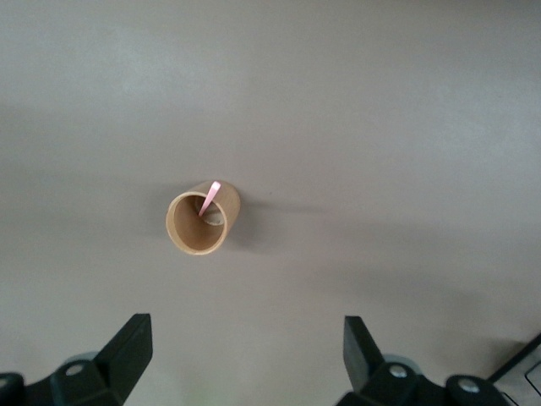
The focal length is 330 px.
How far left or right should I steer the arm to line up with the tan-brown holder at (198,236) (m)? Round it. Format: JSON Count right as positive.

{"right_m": -0.09}

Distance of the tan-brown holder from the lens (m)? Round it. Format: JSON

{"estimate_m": 0.47}

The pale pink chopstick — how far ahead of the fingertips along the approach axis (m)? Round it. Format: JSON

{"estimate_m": 0.21}

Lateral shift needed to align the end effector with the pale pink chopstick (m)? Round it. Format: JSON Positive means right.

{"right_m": -0.05}

